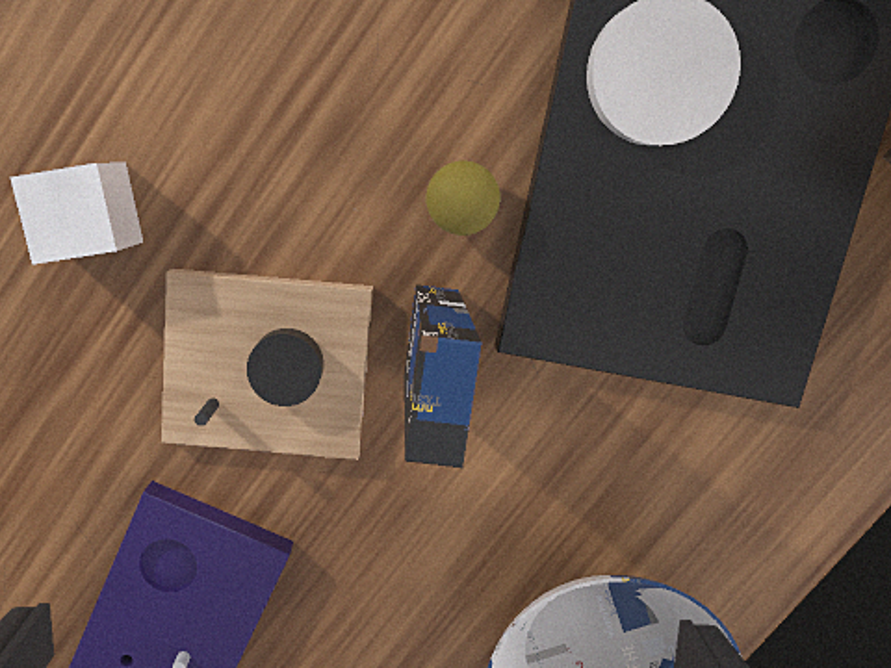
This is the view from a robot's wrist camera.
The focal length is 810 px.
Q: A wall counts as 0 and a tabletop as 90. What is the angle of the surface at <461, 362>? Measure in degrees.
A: 90
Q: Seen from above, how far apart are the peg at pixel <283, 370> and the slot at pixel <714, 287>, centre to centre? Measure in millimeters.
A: 153
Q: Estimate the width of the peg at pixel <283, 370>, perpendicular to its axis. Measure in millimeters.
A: 26
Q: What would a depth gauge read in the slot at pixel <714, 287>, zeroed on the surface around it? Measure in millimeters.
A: 4
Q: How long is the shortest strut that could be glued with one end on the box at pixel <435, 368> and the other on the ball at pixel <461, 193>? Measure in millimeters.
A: 21
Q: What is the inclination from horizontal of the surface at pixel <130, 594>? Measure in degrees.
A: 0
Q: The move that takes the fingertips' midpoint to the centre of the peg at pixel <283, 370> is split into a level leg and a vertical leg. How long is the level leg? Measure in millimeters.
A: 36
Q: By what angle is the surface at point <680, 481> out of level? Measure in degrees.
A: 0
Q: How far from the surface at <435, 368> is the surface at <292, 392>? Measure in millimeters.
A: 88
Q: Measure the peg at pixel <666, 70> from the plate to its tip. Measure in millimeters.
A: 9
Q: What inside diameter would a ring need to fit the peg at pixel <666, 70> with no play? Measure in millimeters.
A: 47
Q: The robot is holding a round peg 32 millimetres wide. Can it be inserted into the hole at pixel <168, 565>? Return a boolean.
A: False
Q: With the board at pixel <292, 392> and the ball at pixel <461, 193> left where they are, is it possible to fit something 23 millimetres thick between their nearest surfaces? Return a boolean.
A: True
